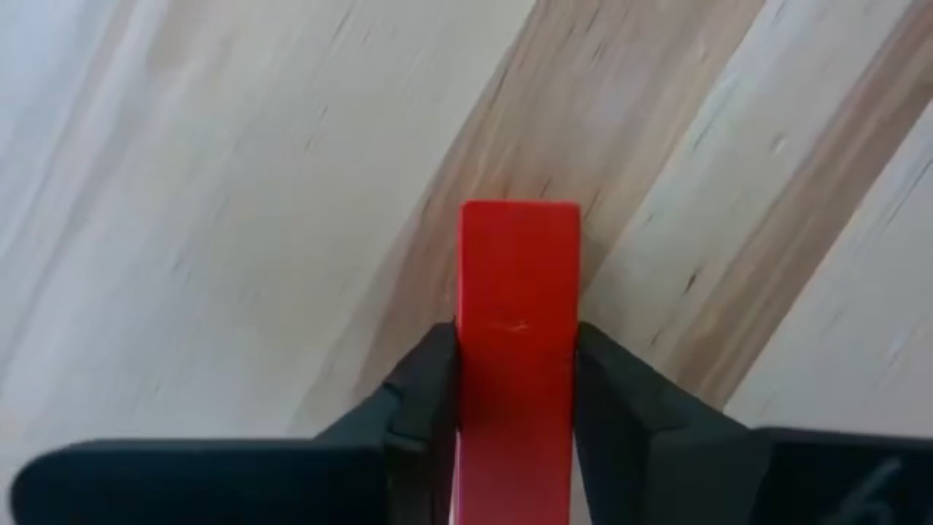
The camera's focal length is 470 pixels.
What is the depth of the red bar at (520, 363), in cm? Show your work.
Real size ≈ 2.2 cm
Edge pixels: (461, 362), (572, 364)
Size in pixels = sqrt((572 - 461)^2 + (364 - 362)^2) = 111 px
Depth = focal length * real size / size in pixels = 470 * 2.2 / 111 = 9.3 cm
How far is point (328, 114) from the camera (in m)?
0.101
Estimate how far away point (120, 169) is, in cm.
10.3
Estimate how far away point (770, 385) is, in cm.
10.6
